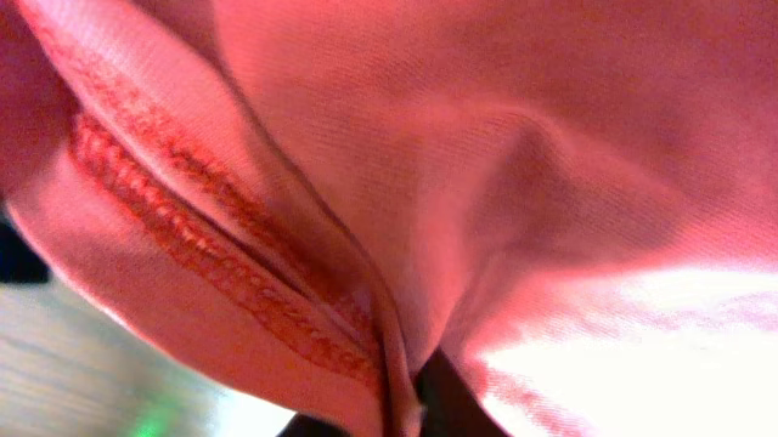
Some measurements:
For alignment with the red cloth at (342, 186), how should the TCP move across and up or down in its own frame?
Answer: 0.9 centimetres to the left / 4.1 centimetres up.
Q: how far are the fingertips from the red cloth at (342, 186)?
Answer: Roughly 4.3 centimetres.
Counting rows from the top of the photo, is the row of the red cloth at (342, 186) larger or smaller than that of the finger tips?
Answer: Smaller.
